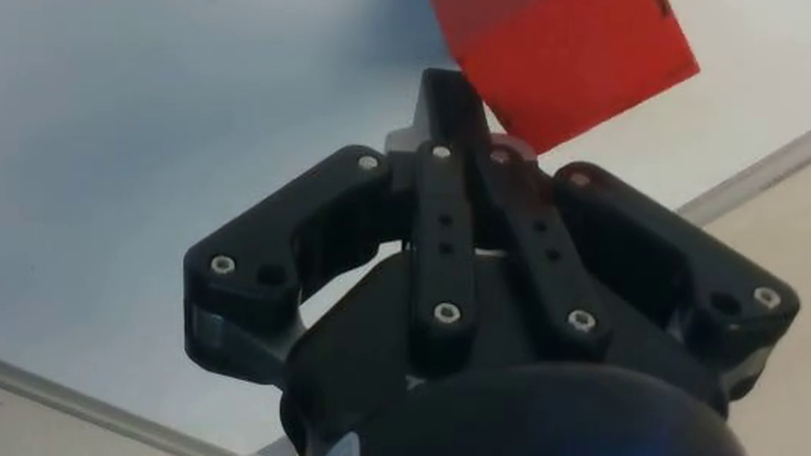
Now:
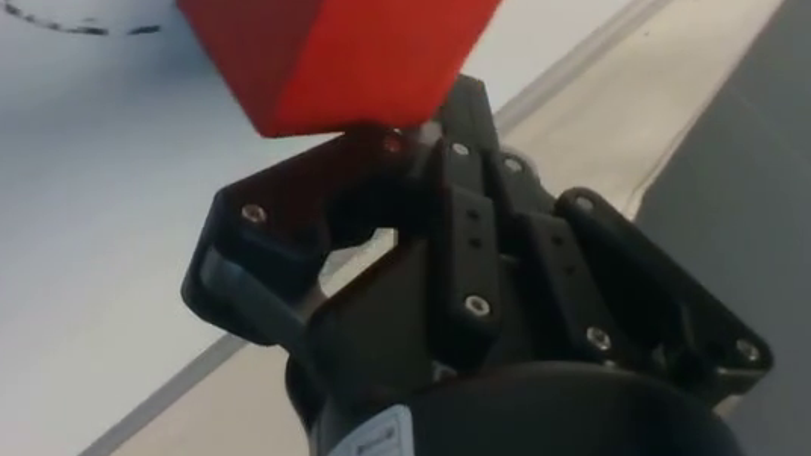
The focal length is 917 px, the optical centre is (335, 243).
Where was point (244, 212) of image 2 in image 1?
moved
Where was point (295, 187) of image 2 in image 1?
moved
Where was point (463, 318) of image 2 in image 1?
moved
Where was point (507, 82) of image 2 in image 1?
out of view
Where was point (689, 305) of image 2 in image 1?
moved
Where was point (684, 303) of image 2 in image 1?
moved
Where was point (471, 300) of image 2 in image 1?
moved
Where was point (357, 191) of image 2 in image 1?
moved
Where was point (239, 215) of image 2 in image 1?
moved
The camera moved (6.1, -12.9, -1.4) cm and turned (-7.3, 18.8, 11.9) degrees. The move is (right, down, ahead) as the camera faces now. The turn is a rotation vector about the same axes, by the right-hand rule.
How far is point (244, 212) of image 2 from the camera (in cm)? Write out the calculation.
In image 1: it moved, so can't triangulate
Depth ≈ 15.5 cm
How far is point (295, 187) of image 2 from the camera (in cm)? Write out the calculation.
In image 1: it moved, so can't triangulate
Depth ≈ 16.6 cm
